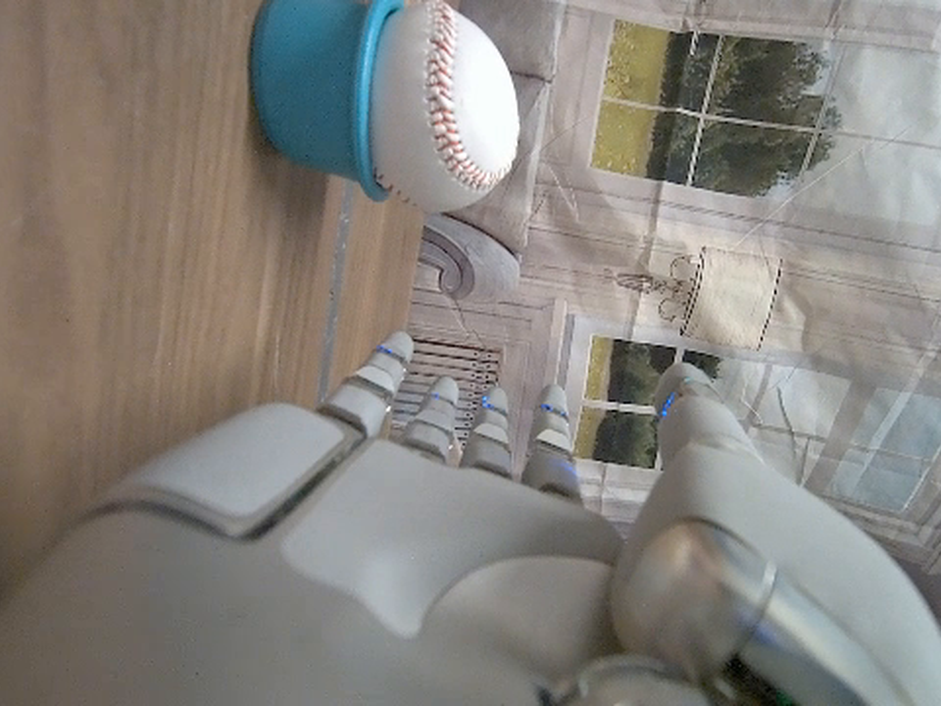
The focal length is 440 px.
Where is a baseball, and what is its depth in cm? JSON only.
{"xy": [442, 89], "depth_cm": 15.5}
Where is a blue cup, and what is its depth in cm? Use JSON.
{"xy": [316, 36], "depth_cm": 15.6}
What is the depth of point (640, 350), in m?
0.599
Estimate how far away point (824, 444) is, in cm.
63.0
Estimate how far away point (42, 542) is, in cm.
11.2
